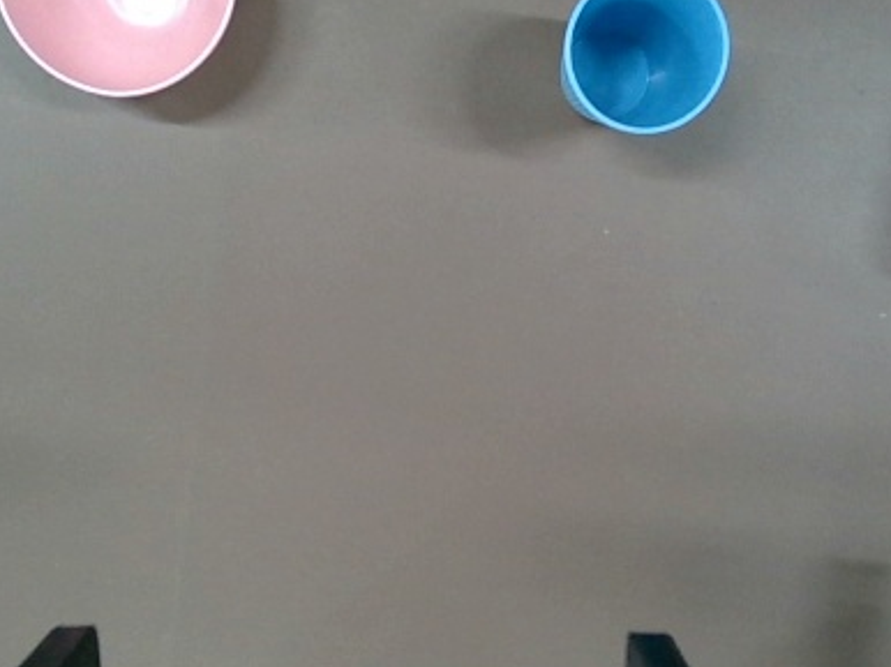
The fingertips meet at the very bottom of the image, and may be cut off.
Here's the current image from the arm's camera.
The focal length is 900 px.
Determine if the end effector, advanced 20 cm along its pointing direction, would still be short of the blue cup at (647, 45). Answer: Yes
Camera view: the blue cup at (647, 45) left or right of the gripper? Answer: Right
